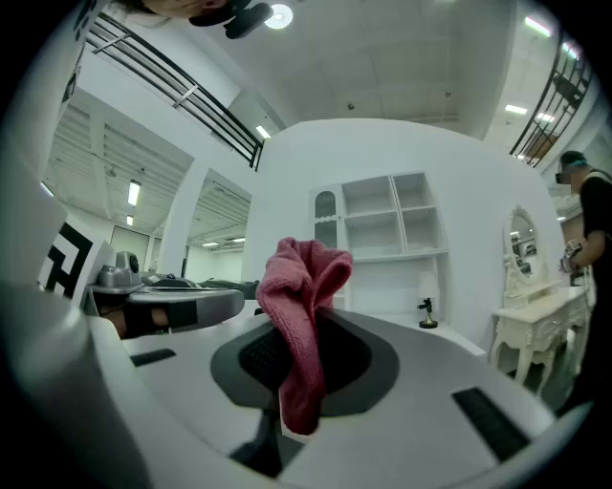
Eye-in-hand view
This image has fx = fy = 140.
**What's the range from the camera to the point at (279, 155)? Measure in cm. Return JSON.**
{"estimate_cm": 218.2}

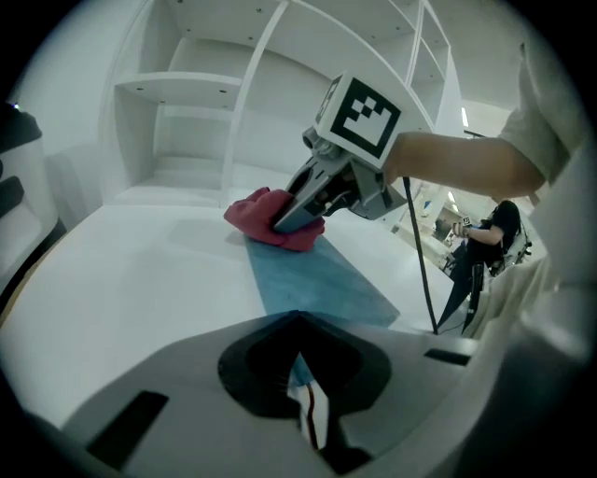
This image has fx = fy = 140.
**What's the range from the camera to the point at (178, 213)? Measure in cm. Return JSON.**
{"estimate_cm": 21.6}

